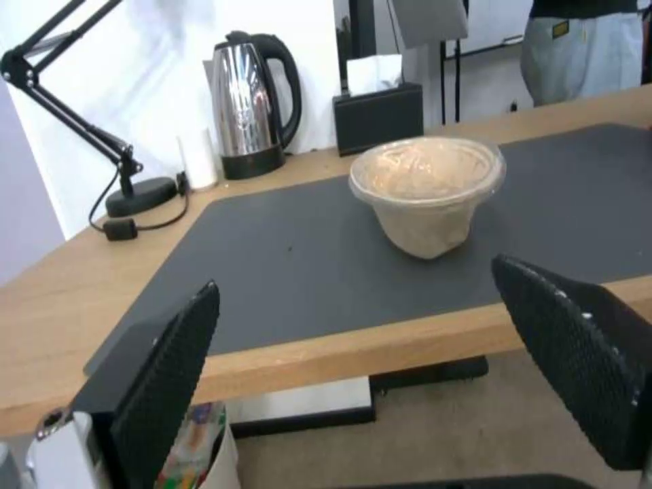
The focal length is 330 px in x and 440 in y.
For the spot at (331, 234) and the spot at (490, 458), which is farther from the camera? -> It would be the spot at (490, 458).
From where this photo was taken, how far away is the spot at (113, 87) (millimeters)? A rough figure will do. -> 799 mm, roughly.
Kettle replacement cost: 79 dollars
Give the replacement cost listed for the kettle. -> The kettle's replacement cost is listed as 79 dollars.
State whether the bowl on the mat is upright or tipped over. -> It's upright.
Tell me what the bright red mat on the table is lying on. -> The mat is dark grey, not red; it's on a wooden tabletop.
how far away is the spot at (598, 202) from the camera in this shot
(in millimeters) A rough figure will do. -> Looks like 352 mm.
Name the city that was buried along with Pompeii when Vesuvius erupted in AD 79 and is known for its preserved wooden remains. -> That city was Herculaneum.
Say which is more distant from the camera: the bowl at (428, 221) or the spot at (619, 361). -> My answer is the bowl at (428, 221).
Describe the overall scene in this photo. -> A wooden table with a dark grey mat holds a lidded plastic bowl, with an electric kettle, a desk lamp and a tissue box towards the back. Two black gripper fingers reach in from the lower left and right. Someone in light-coloured trousers is partly visible in the background.
